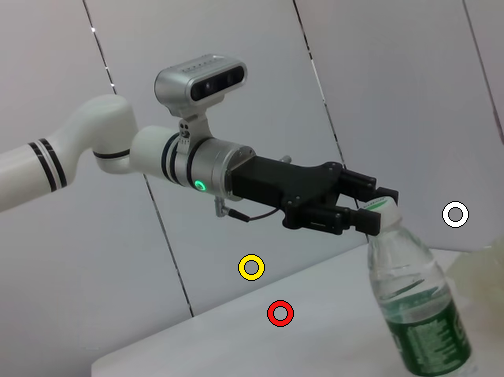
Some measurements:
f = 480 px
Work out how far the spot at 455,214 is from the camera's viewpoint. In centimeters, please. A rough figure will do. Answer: Around 77 cm.
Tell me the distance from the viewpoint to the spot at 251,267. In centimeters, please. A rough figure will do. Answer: It's 94 cm away.
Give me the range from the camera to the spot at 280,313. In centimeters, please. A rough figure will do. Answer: The depth is 75 cm.
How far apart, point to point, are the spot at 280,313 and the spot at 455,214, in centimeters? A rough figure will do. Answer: roughly 32 cm
